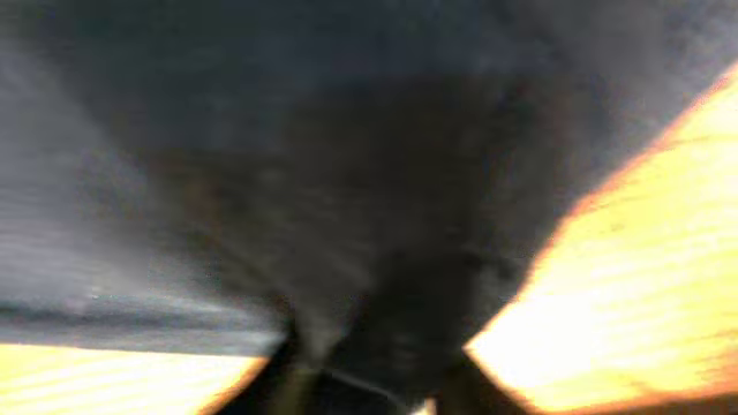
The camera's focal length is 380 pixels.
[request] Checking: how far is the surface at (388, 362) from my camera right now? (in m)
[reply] 0.070 m.
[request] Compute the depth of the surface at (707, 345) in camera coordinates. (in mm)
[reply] 104 mm.
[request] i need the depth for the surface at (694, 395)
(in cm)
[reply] 11.6 cm.
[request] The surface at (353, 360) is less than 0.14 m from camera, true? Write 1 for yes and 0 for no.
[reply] 1
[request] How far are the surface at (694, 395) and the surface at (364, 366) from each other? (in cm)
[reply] 11.7 cm.
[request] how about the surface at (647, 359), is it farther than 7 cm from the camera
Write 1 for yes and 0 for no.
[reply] 1
